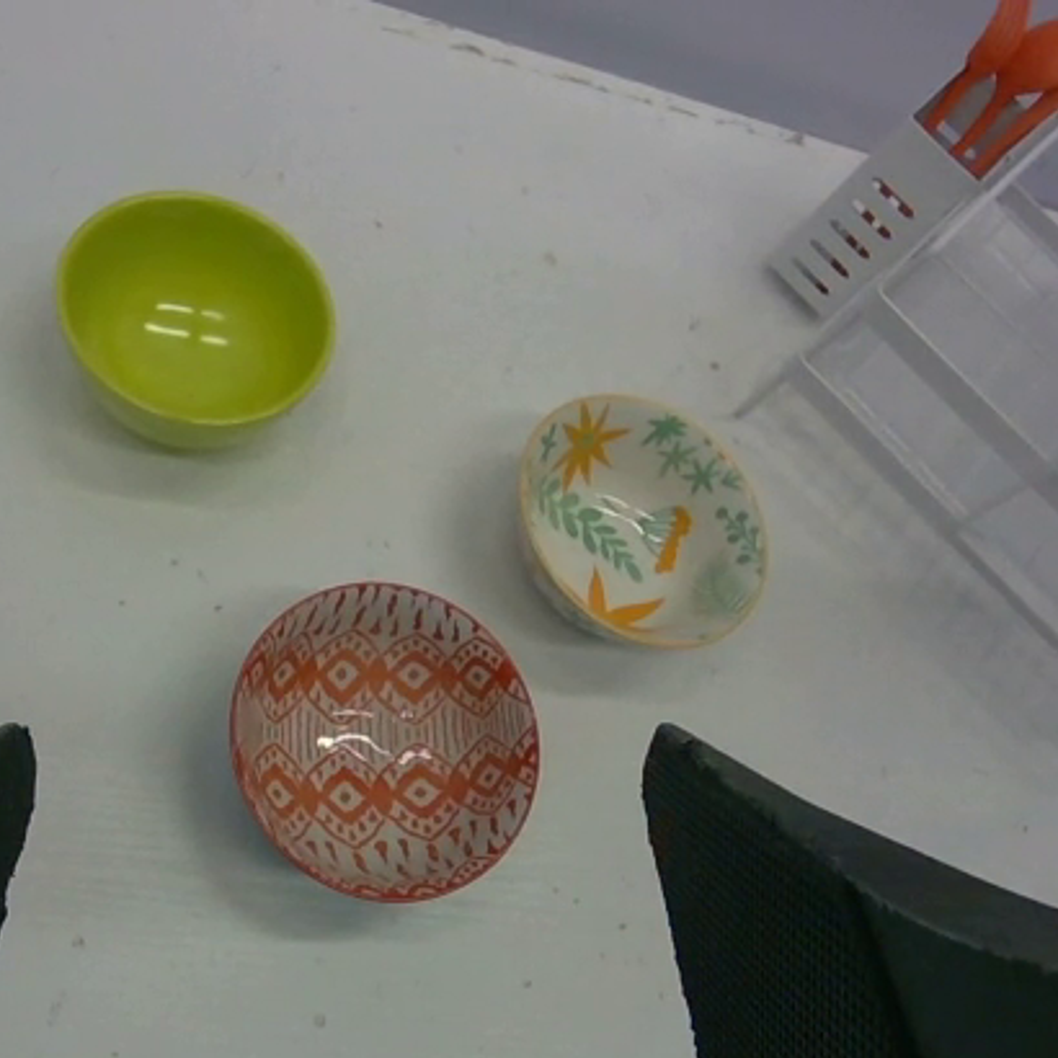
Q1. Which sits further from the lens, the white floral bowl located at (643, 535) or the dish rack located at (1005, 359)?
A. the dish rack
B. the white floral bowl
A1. A

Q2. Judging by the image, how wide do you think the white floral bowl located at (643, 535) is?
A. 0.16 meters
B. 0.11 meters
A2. B

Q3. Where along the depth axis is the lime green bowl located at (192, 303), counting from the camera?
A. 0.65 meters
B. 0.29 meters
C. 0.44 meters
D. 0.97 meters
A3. C

